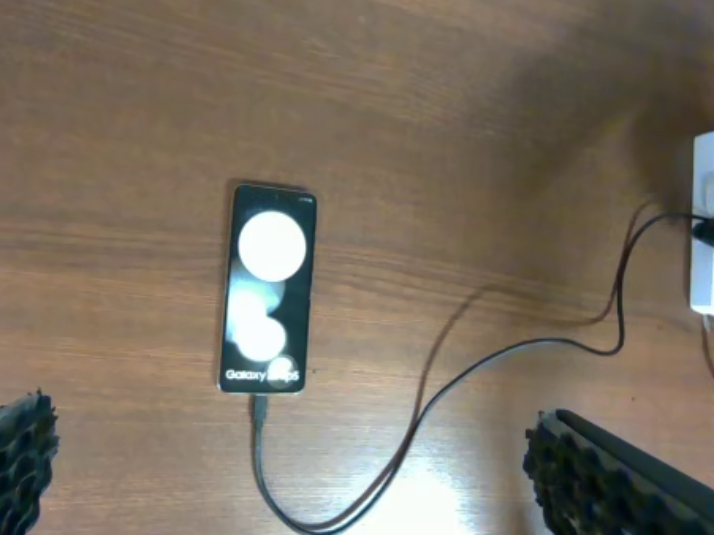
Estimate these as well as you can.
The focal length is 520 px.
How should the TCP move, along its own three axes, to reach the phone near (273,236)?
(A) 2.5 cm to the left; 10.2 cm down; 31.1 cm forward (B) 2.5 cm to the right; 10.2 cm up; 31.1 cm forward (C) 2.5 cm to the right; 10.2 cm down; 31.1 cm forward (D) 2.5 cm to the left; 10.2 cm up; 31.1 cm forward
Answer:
(A) 2.5 cm to the left; 10.2 cm down; 31.1 cm forward
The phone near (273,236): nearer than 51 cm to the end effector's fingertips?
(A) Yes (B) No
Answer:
(A) Yes
